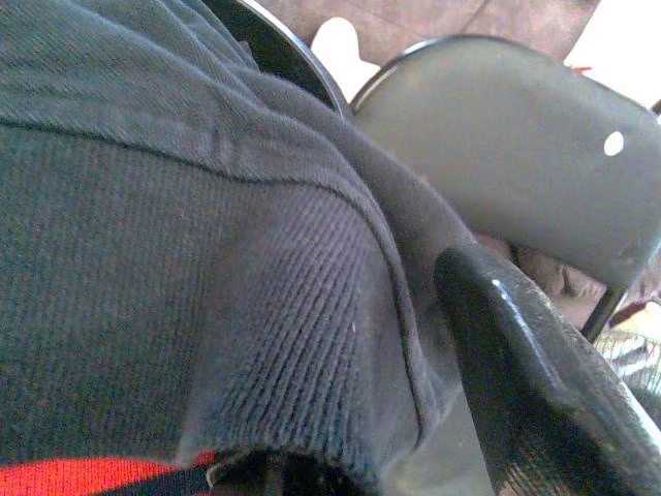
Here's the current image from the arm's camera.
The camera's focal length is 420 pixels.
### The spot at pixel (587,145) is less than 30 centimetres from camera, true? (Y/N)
N

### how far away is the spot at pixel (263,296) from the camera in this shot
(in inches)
2.6 inches

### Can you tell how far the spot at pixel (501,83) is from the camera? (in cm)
37.1 centimetres

